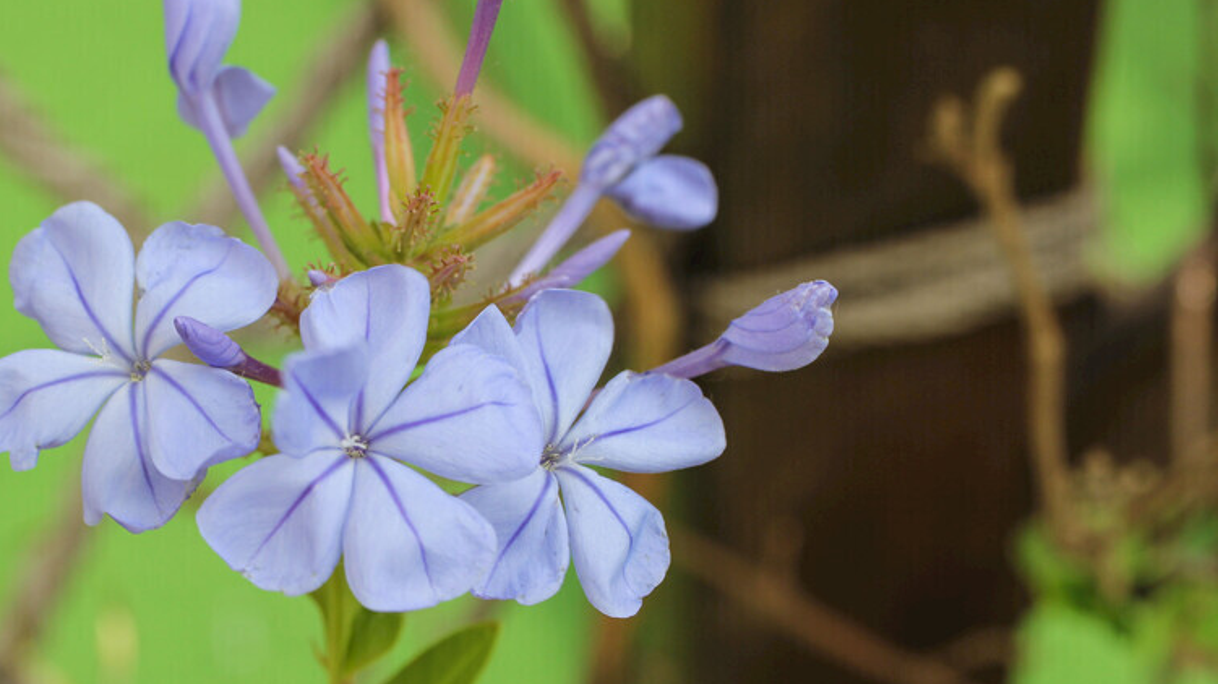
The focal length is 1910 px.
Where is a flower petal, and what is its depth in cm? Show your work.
Position in the image: (647, 427)
Endpoints: (566, 436), (720, 422)
Size in the image = sqrt((720 - 566)**2 + (436 - 422)**2) = 155 px
Physical size ~ 1.6 cm
Depth = focal length * physical size / size in the image = 1910 * 1.6 / 155 = 19.7 cm
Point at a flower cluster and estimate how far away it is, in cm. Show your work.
Position in the image: (385, 347)
Endpoints: (20, 307), (810, 360)
Size in the image = sqrt((810 - 20)**2 + (360 - 307)**2) = 792 px
Physical size ~ 8.1 cm
Depth = focal length * physical size / size in the image = 1910 * 8.1 / 792 = 19.5 cm
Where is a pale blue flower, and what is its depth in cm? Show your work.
Position in the image: (373, 454)
Endpoints: (310, 590), (427, 282)
Size in the image = sqrt((427 - 310)**2 + (590 - 282)**2) = 329 px
Physical size ~ 3.2 cm
Depth = focal length * physical size / size in the image = 1910 * 3.2 / 329 = 18.6 cm
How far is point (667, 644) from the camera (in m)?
0.458
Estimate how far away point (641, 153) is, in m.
0.233
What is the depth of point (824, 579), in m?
0.427
